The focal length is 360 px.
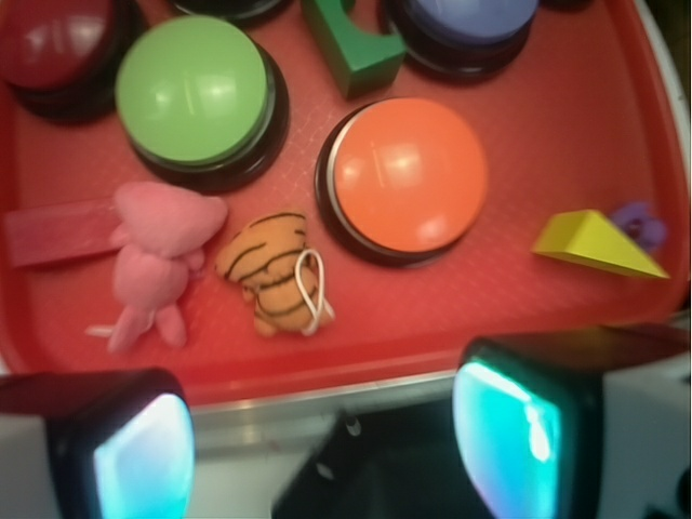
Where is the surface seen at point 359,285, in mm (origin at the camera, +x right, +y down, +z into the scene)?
(16, 11, 192)

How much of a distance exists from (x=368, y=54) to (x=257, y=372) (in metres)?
0.165

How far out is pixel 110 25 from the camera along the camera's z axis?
0.516 feet

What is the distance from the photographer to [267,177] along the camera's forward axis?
7.47 inches

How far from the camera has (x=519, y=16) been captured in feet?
0.535

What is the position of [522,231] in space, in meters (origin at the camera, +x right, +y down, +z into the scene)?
(0.109, -0.018, 0.196)

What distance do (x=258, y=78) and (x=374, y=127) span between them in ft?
0.187

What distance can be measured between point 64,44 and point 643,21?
1.101ft

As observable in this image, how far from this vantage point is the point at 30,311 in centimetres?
18.1

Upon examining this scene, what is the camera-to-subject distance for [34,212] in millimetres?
161

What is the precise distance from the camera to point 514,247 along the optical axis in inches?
7.70

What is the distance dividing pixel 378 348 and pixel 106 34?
206 mm

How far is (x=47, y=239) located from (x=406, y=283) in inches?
7.16

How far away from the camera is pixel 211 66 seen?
0.156m

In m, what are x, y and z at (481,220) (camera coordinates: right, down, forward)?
(0.084, -0.025, 0.195)

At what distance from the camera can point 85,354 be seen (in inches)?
7.26

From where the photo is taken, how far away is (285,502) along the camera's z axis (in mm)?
170

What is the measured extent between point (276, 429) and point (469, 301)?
125 millimetres
